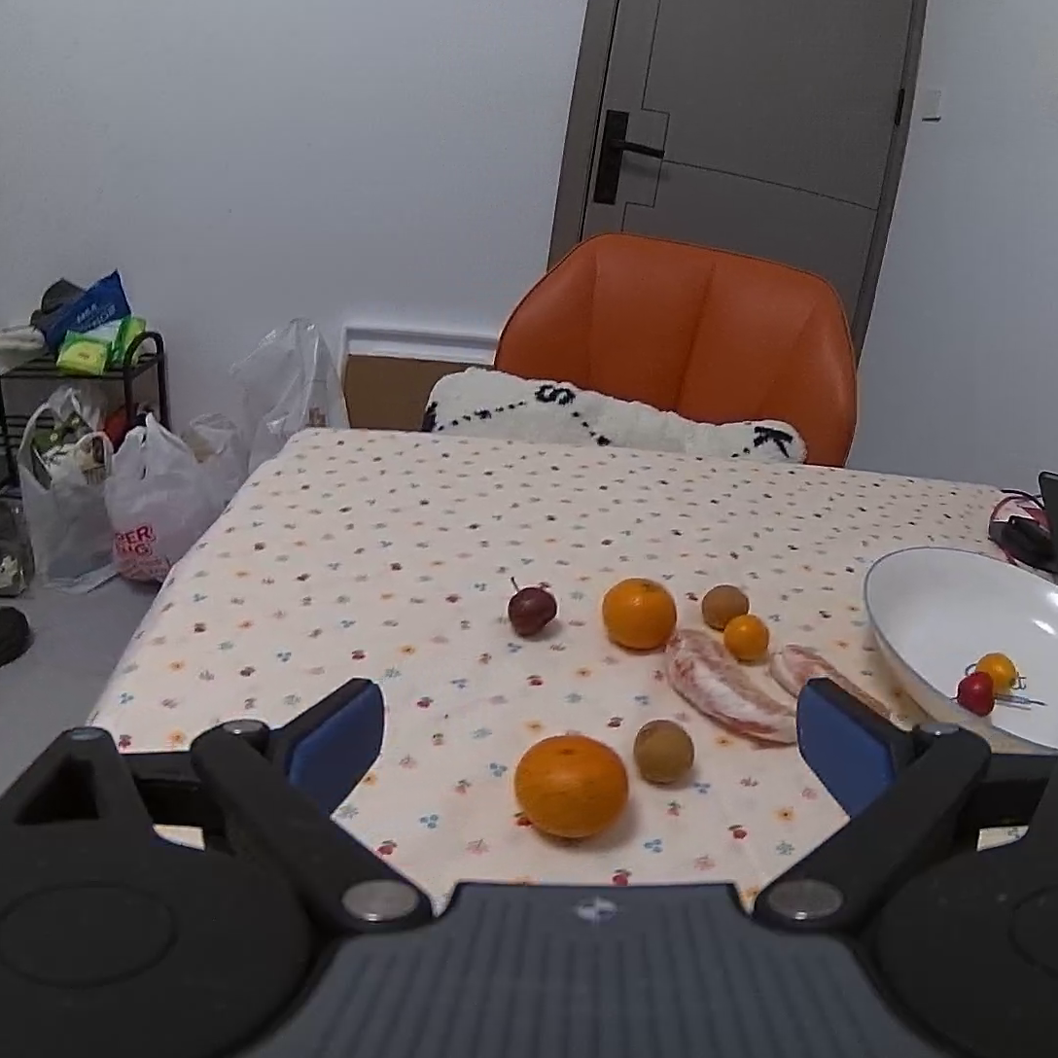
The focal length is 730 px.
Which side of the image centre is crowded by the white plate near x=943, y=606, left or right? right
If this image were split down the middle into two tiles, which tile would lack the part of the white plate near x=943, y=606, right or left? left
